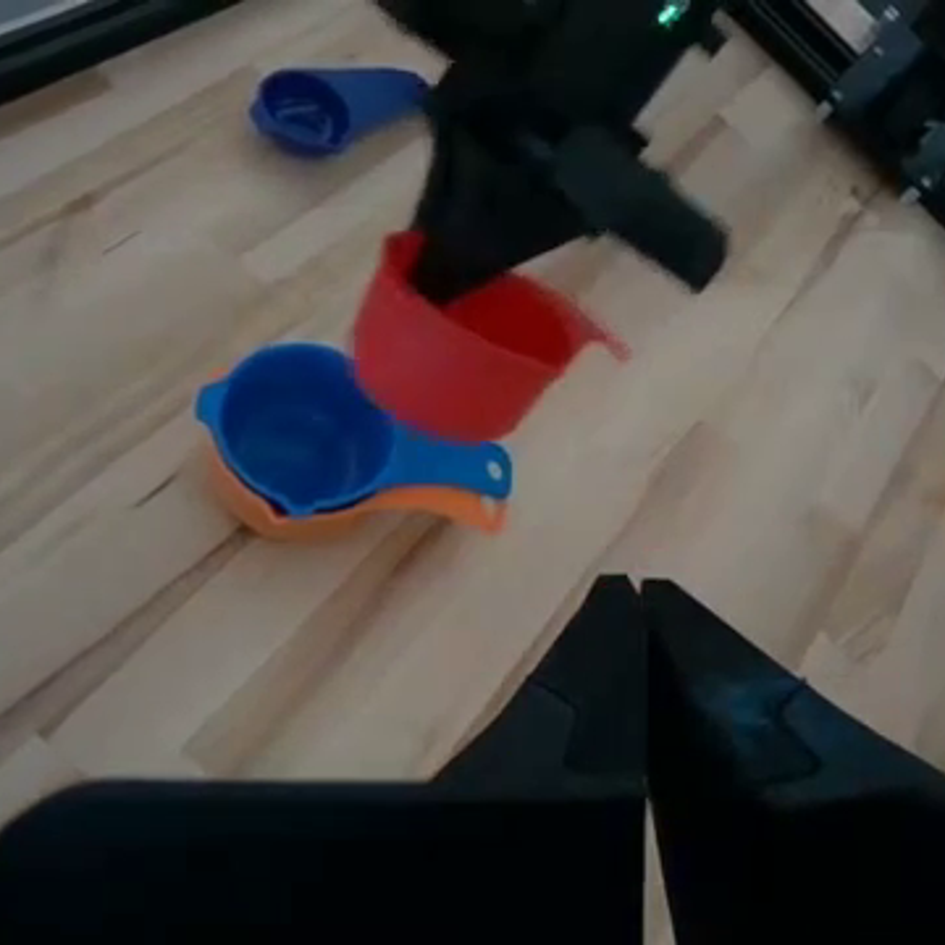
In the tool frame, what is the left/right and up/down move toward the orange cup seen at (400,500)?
8.9 cm to the left; 8.5 cm down.
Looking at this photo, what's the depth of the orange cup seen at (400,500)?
38.7 cm.
